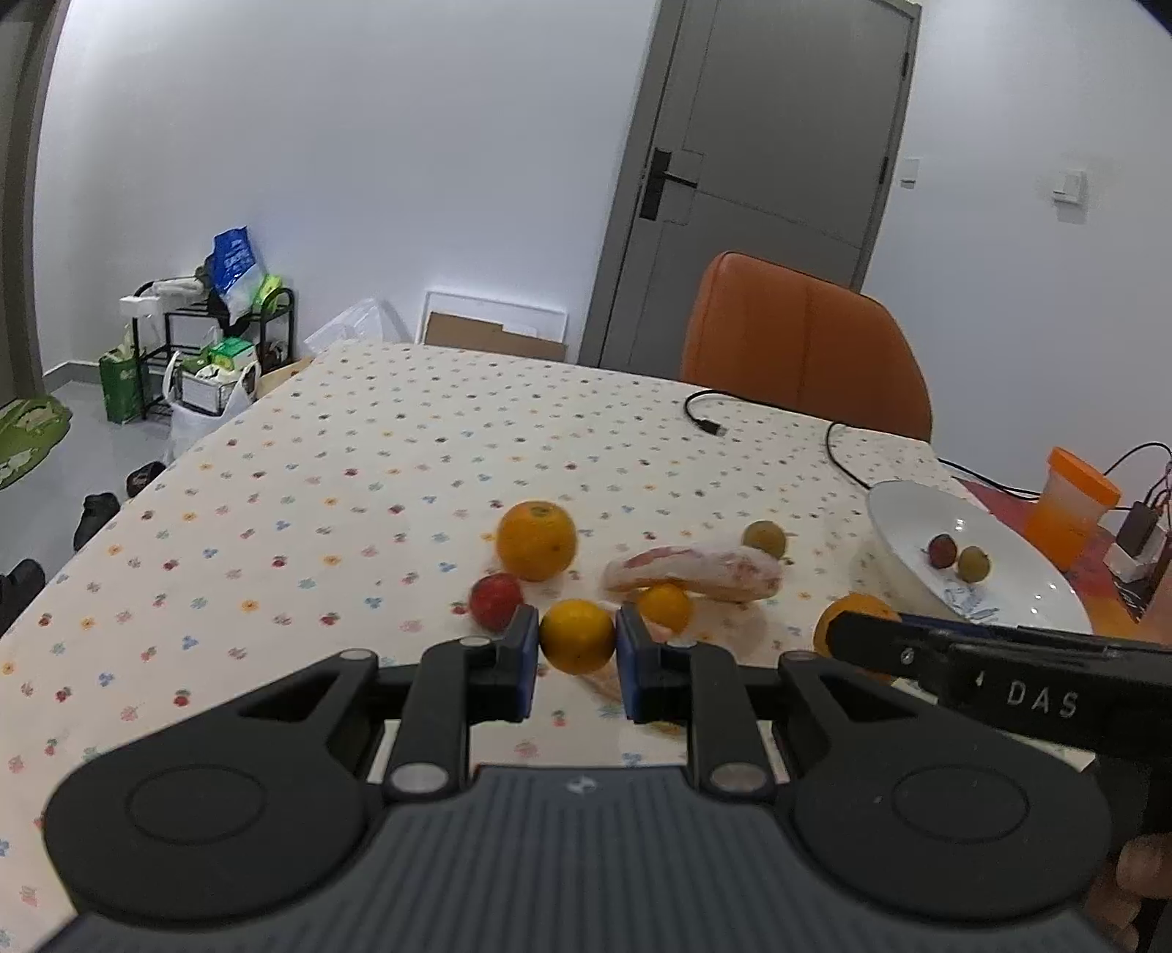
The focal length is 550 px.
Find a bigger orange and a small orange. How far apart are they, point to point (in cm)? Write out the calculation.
Bigger orange: pixel (535, 534), depth: about 24.4 cm
Small orange: pixel (665, 603), depth: about 23.3 cm
Offset across the image: about 6.5 cm
Depth offset = 24.4 - 23.3 = 1.1 cm
Distance = sqrt(offset across the image^2 + depth offset^2) = sqrt(6.5^2 + 1.1^2) = 6.6 cm
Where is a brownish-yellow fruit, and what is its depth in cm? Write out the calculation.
Location: (576, 630)
Edges: (577, 600), (577, 674)
Size in the image = 674 - 600 = 74 px
Real size: about 1.9 cm
Distance from the camera = focal length * real size / size in the image = 550 * 1.9 / 74 = 14.1 cm
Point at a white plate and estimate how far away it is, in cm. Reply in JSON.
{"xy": [1023, 590], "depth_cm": 31.7}
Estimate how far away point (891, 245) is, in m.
1.435
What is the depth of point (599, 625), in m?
0.135
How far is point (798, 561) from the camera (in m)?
0.317
